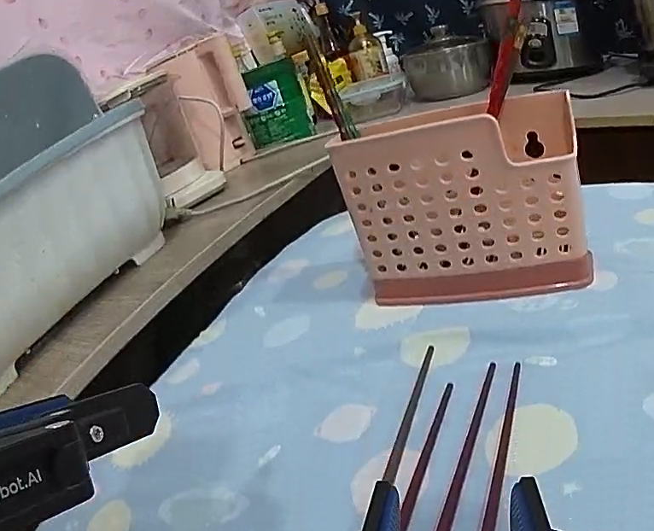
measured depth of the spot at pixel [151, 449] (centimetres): 40
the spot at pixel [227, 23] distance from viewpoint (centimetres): 121
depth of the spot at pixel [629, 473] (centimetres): 22
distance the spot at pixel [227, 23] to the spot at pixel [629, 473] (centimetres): 128
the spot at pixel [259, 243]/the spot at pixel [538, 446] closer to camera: spot at pixel [538, 446]
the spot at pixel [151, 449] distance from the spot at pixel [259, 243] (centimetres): 36
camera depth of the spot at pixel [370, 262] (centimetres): 45
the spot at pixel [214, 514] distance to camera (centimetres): 31
